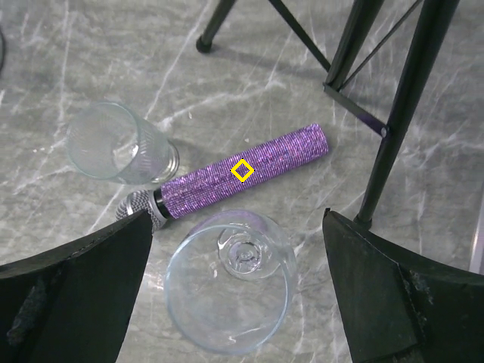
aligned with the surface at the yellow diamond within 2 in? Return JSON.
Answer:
{"answer": false}
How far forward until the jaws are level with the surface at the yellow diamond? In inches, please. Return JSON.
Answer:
{"answer_in": 5.0}
